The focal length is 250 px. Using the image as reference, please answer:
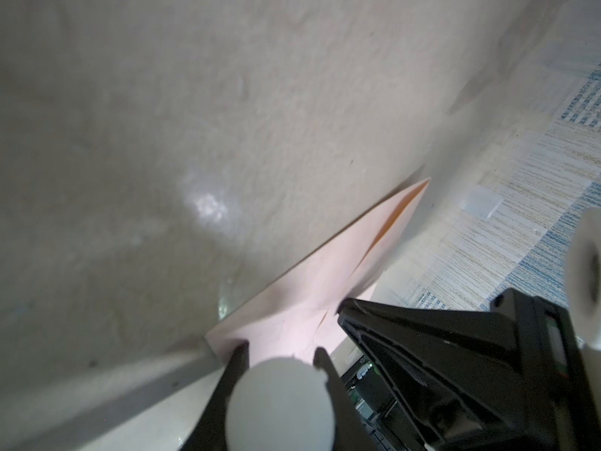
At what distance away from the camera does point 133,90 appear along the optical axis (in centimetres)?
3.1

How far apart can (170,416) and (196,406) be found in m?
0.04

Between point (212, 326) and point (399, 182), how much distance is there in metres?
0.09

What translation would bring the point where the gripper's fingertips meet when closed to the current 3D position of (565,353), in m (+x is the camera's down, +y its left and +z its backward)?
(0.008, -0.132, -0.037)

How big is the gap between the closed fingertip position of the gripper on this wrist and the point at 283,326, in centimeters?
1.8

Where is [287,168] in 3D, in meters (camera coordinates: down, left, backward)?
(-0.013, 0.003, -0.058)

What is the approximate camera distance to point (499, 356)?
0.13 meters

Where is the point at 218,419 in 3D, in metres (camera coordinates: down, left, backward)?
(0.044, 0.020, -0.061)

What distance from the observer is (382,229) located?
0.13 metres

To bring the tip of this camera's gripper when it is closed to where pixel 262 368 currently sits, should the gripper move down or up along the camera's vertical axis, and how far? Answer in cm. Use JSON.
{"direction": "up", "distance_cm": 1.6}

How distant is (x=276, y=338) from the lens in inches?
4.52

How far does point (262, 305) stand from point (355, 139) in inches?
2.32

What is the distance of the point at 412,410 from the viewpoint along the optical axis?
5.89 inches

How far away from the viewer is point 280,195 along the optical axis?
6.2 centimetres

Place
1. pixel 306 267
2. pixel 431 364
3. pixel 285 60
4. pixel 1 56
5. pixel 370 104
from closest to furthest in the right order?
pixel 1 56
pixel 285 60
pixel 370 104
pixel 306 267
pixel 431 364

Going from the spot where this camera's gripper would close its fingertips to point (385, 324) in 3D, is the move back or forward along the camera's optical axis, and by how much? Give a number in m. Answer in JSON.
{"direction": "forward", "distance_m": 0.047}

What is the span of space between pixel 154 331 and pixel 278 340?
0.07 m

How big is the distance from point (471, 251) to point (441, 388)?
1.977 feet

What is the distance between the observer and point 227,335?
83mm

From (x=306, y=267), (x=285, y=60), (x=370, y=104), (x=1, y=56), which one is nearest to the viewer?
(x=1, y=56)

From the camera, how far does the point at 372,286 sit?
0.641ft

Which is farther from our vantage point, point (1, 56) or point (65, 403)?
point (65, 403)

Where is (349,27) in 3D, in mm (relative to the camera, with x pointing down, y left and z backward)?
(-35, -9, -48)

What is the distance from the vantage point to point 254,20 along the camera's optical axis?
0.119ft

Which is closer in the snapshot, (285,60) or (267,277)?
(285,60)

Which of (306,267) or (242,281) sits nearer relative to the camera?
(242,281)
